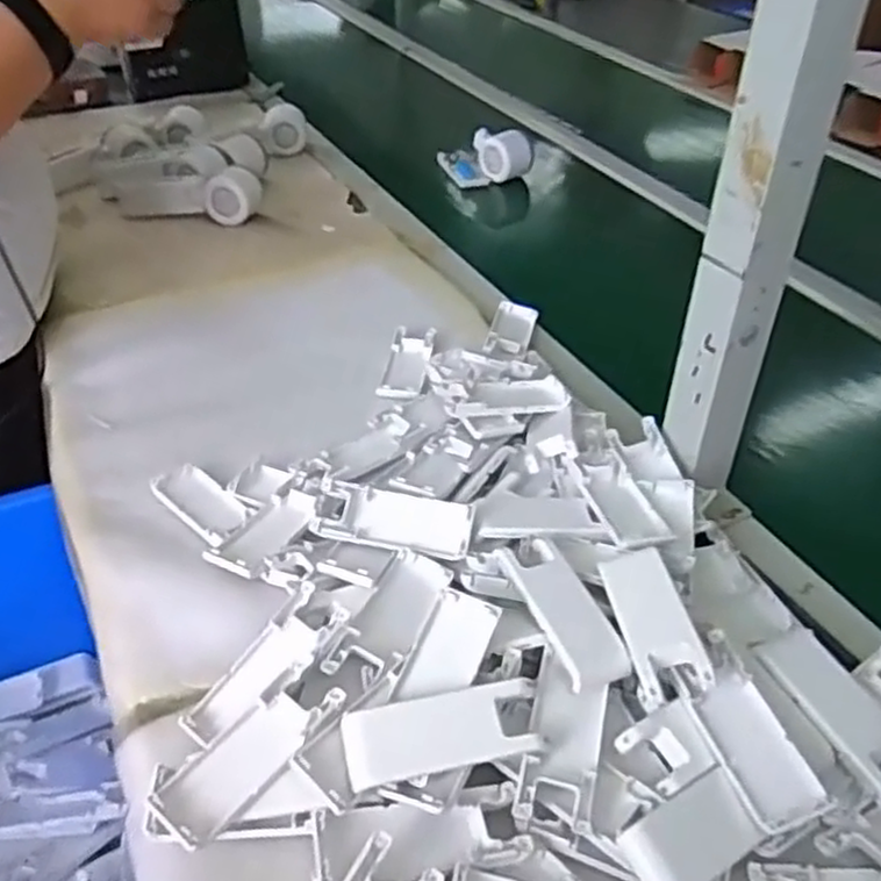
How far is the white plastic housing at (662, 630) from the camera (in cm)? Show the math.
Edges: (613, 557), (660, 705)
True size: about 9.0 cm
Size in the image = sqrt((660 - 613)^2 + (705 - 557)^2) = 155 px
Focal length: about 840 px
Depth = focal length * true size / size in the image = 840 * 9.0 / 155 = 48.8 cm
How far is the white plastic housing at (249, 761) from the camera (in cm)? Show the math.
Edges: (149, 824), (317, 716)
True size: about 10.4 cm
Size in the image = sqrt((317 - 149)^2 + (824 - 716)^2) = 200 px
Depth = focal length * true size / size in the image = 840 * 10.4 / 200 = 43.7 cm
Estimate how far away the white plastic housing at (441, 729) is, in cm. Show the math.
Edges: (341, 738), (532, 695)
True size: about 10.1 cm
Size in the image = sqrt((532 - 341)^2 + (738 - 695)^2) = 196 px
Depth = focal length * true size / size in the image = 840 * 10.1 / 196 = 43.3 cm
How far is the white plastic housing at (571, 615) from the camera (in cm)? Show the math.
Edges: (532, 541), (615, 681)
True size: about 9.7 cm
Size in the image = sqrt((615 - 532)^2 + (681 - 541)^2) = 163 px
Depth = focal length * true size / size in the image = 840 * 9.7 / 163 = 50.0 cm
